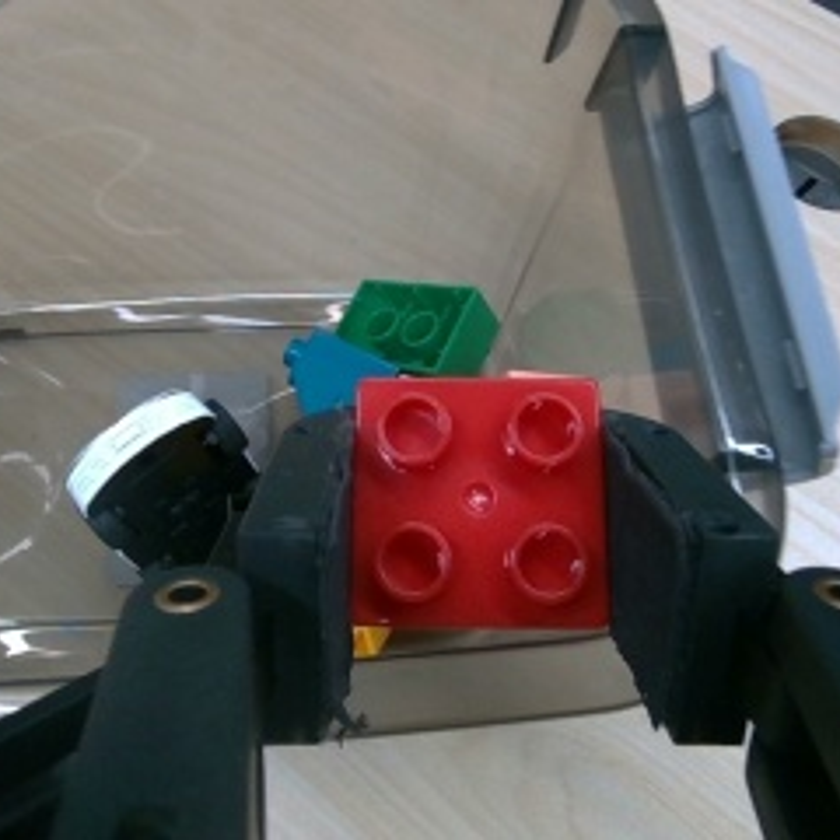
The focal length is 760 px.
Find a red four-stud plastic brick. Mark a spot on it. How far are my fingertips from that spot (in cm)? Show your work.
Where the fingertips would meet: pixel (468, 463), depth ≈ 11.2 cm
Red four-stud plastic brick: pixel (477, 512), depth ≈ 9.6 cm
Ahead = object depth - fingertip depth = 9.6 - 11.2 = -1.6 cm
Right of the fingertips ≈ 0.0 cm
Down from the fingertips ≈ 0.5 cm
Straight-line distance = √(ahead² + right² + down²) = √((-1.6)² + 0.0² + 0.5²) = 1.7 cm
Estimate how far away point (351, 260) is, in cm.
28.1
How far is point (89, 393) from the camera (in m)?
0.26
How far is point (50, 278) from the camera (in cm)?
27.2
